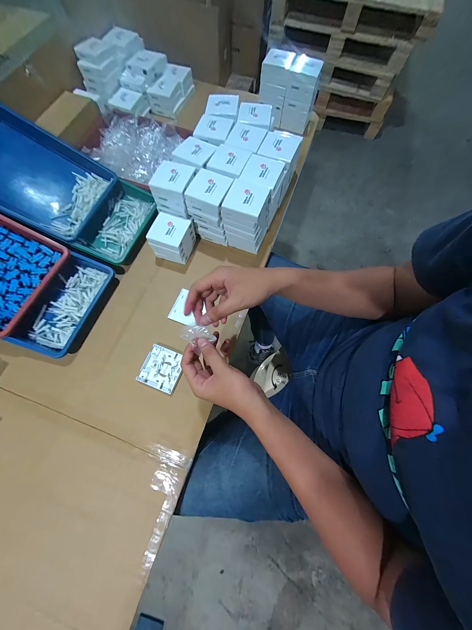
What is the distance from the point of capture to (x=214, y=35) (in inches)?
28.18

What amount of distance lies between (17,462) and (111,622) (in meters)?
0.33

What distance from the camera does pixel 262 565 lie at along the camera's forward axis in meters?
0.94

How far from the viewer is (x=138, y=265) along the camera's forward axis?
557 mm

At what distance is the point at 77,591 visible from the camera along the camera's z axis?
0.37 m

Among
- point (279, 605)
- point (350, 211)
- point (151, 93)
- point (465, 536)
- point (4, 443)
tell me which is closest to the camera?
point (465, 536)

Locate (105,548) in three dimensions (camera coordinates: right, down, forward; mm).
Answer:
(-240, 427, 394)

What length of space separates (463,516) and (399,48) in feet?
8.60

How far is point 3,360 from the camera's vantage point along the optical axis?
1.617 ft

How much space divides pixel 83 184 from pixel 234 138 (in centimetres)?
41.4

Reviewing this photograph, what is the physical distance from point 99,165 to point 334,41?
2.06 m

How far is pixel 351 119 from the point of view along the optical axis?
5.897 ft

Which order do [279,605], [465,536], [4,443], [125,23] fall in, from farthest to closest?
[279,605] → [125,23] → [4,443] → [465,536]

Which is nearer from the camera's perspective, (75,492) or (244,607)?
(75,492)

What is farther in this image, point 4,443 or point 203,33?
point 203,33

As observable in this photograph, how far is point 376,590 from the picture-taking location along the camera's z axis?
0.24 metres

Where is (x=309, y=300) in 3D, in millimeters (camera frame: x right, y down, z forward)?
(129, -25, 377)

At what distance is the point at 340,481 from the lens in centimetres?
29.9

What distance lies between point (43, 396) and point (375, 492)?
0.64 metres

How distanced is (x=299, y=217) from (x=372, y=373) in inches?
64.99

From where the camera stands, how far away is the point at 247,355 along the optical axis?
114.9cm

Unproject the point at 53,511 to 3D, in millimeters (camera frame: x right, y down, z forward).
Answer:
(-353, 381, 416)

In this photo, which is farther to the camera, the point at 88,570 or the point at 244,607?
the point at 244,607
